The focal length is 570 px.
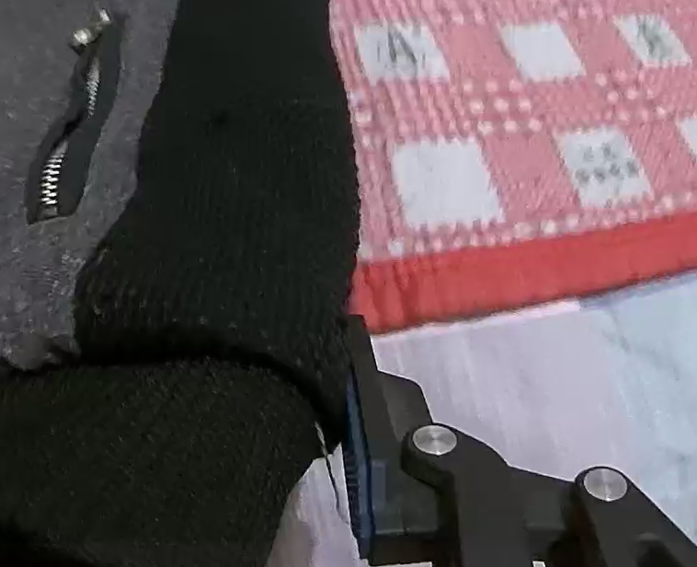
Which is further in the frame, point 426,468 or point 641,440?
point 641,440

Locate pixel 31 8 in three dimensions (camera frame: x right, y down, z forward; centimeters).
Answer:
(-15.5, -12.9, 22.0)

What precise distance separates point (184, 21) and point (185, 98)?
0.168 feet

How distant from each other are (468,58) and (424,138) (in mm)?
58

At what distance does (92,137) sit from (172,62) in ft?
0.142

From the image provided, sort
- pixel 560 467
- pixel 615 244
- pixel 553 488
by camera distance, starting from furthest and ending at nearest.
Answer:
pixel 615 244 > pixel 560 467 > pixel 553 488

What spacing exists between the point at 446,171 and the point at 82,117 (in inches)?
5.53

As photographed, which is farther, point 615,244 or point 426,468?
point 615,244

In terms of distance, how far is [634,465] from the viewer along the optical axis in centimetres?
17.5

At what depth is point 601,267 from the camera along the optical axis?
0.203m

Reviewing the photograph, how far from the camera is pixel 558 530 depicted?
0.073m

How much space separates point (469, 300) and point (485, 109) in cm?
9.0

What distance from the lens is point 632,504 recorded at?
0.070 meters

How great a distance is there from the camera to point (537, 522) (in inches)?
2.90

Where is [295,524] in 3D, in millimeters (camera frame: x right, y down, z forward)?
(-15, 76, 166)

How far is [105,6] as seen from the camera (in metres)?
0.220

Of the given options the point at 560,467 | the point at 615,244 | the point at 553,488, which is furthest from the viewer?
the point at 615,244

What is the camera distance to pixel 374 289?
0.193 metres

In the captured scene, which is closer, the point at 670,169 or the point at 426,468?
the point at 426,468

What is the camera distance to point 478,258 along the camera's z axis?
20.1 centimetres

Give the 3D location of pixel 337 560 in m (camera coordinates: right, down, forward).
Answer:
(-0.002, 0.087, 0.163)

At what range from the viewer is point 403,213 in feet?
0.677
